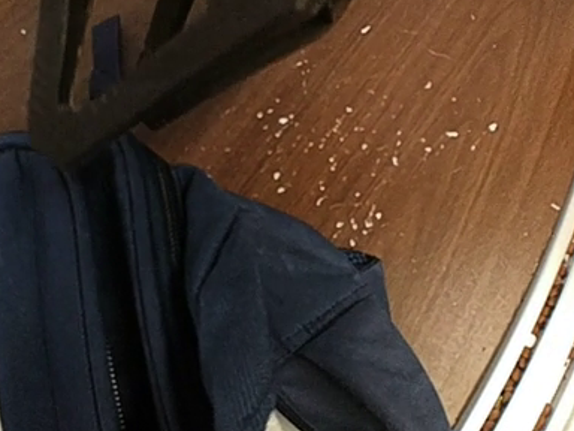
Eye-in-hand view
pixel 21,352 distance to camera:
17.8 centimeters
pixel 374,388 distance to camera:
19.6 centimeters
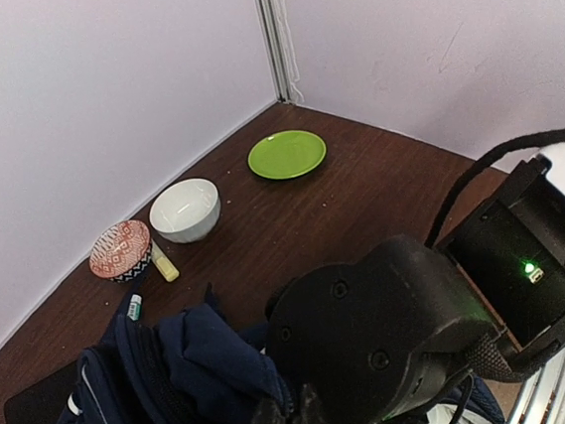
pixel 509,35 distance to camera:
42.0 centimeters
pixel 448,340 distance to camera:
8.6 centimeters
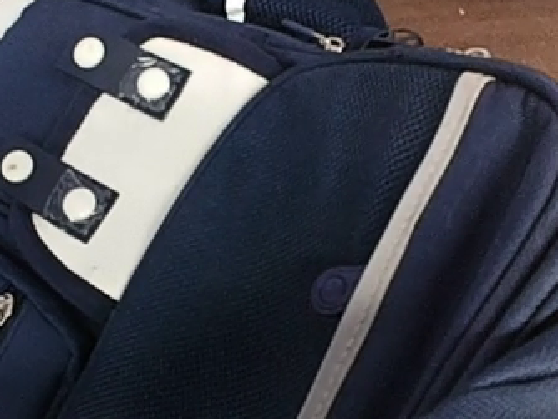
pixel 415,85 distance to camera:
18.3 centimeters
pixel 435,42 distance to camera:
39.4 centimeters
